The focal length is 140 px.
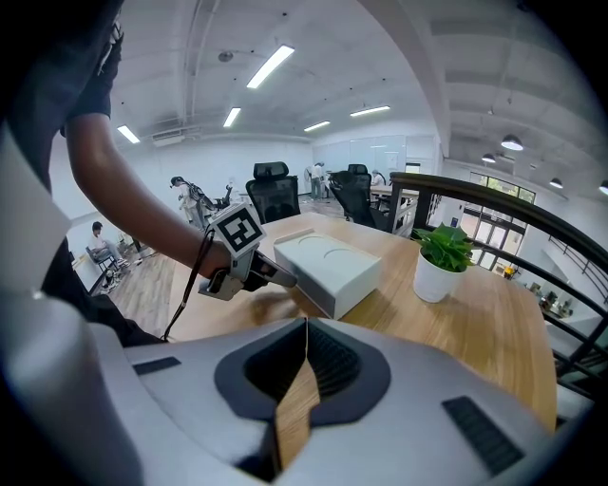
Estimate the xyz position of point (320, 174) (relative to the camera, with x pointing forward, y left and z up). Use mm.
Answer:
(5452, -563, 2882)

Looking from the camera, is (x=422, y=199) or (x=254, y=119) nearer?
(x=422, y=199)

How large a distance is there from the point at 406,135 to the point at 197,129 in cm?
674.0

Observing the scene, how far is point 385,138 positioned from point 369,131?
2.105 feet

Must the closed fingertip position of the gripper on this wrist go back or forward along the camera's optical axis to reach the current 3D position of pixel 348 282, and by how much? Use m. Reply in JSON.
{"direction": "forward", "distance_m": 0.131}

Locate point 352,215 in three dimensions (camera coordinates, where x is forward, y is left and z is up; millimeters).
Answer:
(1456, -486, 309)

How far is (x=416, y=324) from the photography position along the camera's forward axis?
220mm

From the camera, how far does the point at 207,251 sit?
20.4cm

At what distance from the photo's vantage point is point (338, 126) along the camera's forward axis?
4.58 meters

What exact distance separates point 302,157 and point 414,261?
6.55 metres

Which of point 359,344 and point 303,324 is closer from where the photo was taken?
point 359,344

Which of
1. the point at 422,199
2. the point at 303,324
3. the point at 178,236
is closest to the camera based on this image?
the point at 303,324

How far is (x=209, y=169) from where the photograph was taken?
13.221 ft

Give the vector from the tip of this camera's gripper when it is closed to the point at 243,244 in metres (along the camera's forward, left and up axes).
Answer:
(0.104, 0.090, 0.054)

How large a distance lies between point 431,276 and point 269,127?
655.3 cm

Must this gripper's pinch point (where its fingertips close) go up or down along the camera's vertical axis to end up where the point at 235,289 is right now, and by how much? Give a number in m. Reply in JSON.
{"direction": "down", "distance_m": 0.028}

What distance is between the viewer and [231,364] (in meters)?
0.04

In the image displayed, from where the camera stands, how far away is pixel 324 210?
418.2cm

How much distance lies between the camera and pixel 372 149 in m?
4.21

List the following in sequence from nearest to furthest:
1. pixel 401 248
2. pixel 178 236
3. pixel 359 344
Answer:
1. pixel 359 344
2. pixel 178 236
3. pixel 401 248

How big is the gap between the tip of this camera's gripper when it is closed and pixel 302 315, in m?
0.19

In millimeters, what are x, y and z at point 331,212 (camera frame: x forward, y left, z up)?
(3975, -689, 939)

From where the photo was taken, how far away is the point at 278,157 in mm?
5196

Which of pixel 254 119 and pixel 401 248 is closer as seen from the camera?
pixel 401 248

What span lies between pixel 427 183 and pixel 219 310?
2.899 ft

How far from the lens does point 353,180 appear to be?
1.16 metres

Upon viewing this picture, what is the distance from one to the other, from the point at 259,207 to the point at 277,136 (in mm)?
5386
